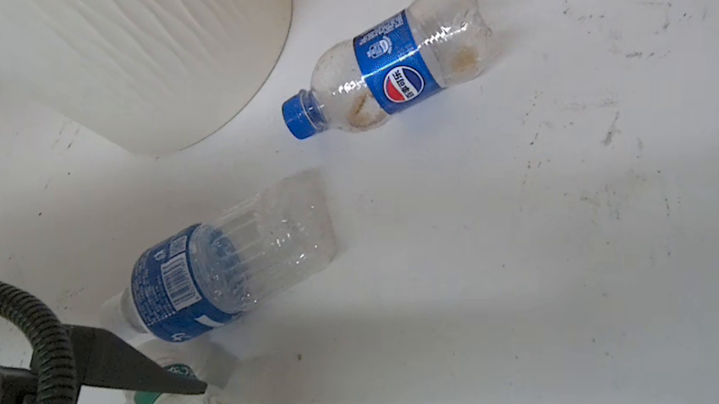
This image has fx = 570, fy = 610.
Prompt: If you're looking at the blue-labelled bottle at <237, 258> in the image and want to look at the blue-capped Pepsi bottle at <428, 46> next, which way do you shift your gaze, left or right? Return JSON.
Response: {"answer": "right"}

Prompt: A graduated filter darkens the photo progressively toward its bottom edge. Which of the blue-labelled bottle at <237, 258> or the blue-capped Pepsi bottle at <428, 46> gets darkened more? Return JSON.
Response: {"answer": "the blue-labelled bottle"}

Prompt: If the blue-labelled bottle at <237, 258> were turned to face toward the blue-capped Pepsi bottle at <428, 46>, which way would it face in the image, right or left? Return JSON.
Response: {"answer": "right"}

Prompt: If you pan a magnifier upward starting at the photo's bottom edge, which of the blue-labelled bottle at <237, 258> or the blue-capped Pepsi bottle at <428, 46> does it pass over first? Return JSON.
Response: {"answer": "the blue-labelled bottle"}

